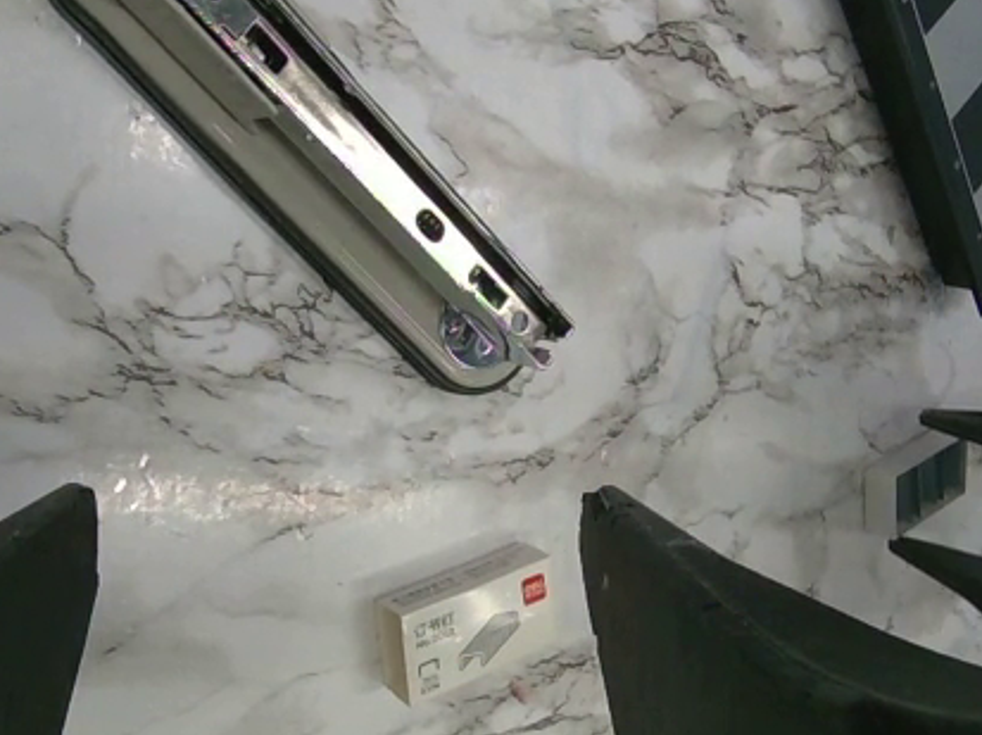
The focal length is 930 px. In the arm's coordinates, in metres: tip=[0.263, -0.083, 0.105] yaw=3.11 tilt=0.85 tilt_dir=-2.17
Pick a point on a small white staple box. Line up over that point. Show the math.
Small white staple box: at (460, 626)
Where the gripper would land: (157, 405)
Error right in the image ≈ 0.081 m
Error up in the image ≈ -0.072 m
Image right, in the arm's axes = (cos(yaw), sin(yaw)) = (cos(3.11), sin(3.11)) = (-1.000, 0.032)
Image up, in the arm's axes = (-sin(yaw), cos(yaw)) = (-0.032, -1.000)
Move = error right × image right + error up × image up = 0.081 × (-1.000, 0.032) + (-0.072) × (-0.032, -1.000) = (-0.079, 0.075) m
New position = tip + move = (0.263, -0.083) + (-0.079, 0.075) = (0.184, -0.008) m
Distance to move = √((-0.079)² + 0.075²) = 0.109 m
Lined up already (within 0.02 m)? 0.109 ≥ 0.02, so no
